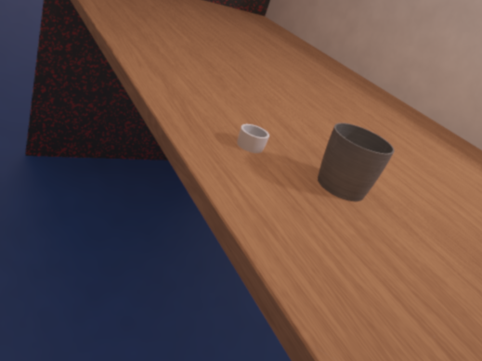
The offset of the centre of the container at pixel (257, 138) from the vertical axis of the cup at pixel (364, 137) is 15.6 cm.
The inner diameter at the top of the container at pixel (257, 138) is 4.0 cm.
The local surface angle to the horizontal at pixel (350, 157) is 87 deg.
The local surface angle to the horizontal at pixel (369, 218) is 0 deg.
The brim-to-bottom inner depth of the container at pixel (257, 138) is 2.3 cm.
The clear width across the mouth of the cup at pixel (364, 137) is 8.9 cm.
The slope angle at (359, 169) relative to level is 86 deg.
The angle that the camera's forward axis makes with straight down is 62 deg.
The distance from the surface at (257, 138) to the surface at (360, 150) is 15.8 cm.
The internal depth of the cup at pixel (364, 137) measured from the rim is 8.5 cm.
